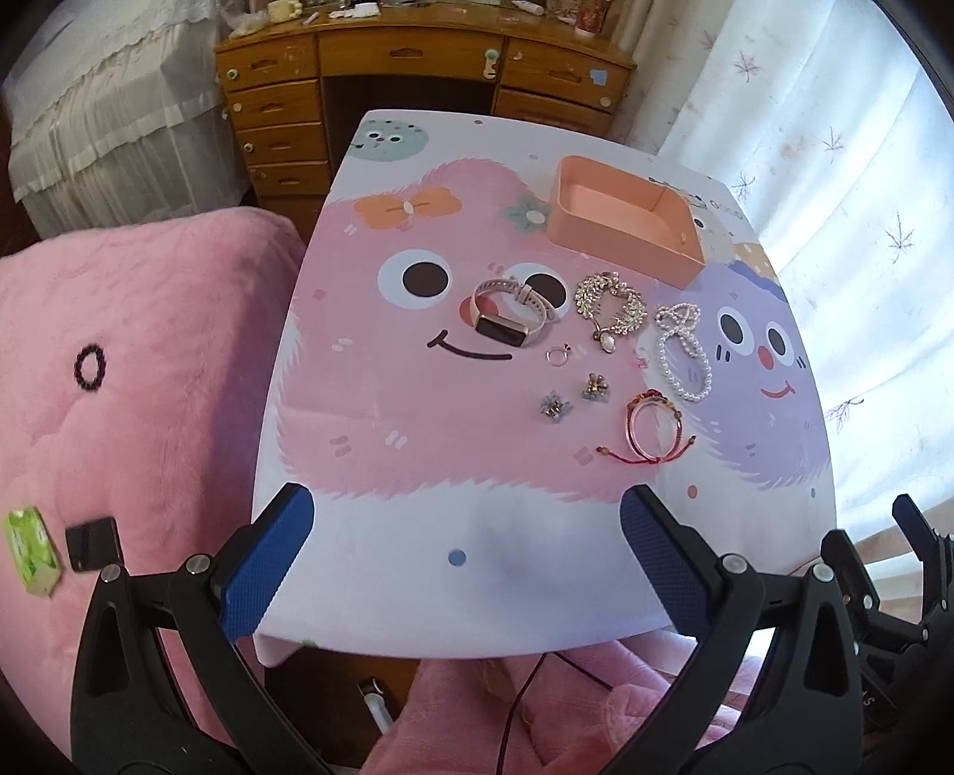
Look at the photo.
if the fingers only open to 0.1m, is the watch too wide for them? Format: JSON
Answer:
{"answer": false}
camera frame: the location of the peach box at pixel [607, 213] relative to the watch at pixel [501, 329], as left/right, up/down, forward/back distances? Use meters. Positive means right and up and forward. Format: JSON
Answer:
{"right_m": 0.146, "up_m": 0.162, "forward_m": 0.104}
